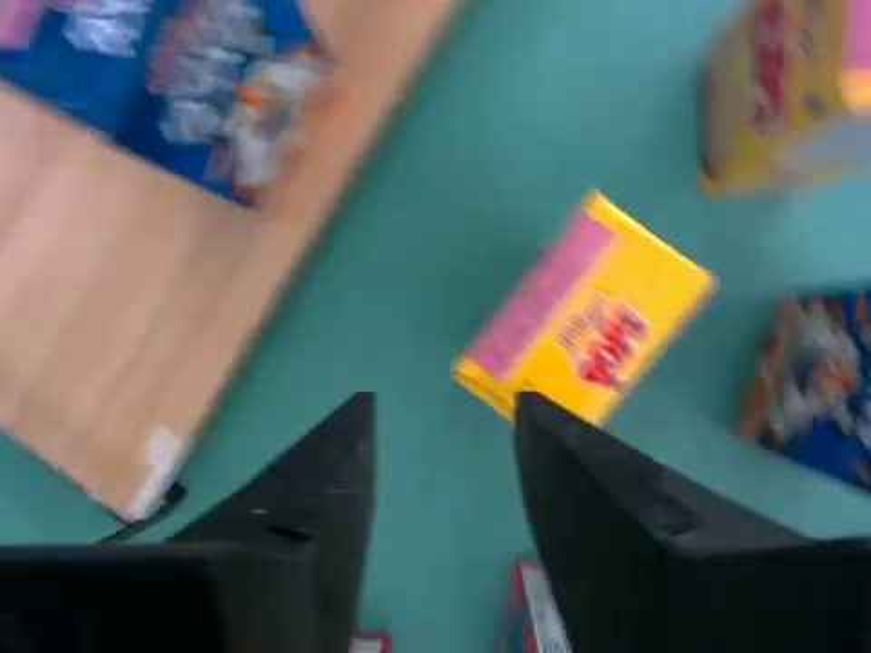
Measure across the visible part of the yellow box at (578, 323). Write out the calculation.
True size ≈ 4.5 cm
Edge pixels: (525, 281), (643, 375)
Size in the image = √((643 − 525)² + (375 − 281)²) = 151 px
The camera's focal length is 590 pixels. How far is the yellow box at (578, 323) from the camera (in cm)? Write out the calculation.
Distance = focal length × true size / size in the image = 590 × 4.5 / 151 = 17.6 cm
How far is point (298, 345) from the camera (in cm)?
31.5
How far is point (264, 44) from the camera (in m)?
0.20
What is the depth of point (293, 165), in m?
0.27
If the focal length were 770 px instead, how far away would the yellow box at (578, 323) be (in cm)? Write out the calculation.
Distance = focal length × true size / size in the image = 770 × 4.5 / 151 = 22.9 cm
